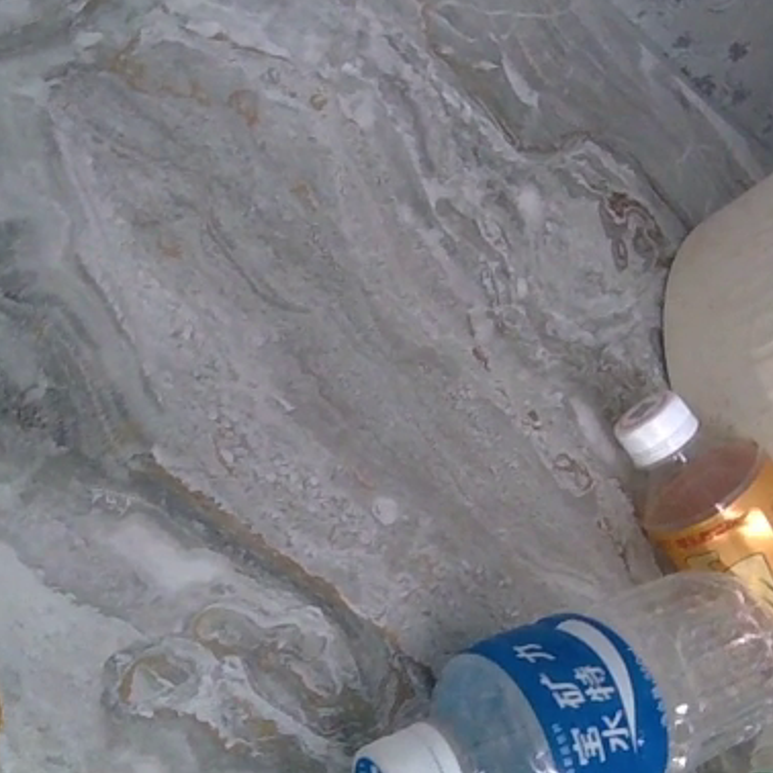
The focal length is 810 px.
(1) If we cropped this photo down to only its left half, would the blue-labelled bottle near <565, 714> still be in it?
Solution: No.
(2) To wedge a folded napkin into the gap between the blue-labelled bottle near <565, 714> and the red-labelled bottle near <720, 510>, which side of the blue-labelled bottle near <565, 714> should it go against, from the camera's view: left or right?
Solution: Right.
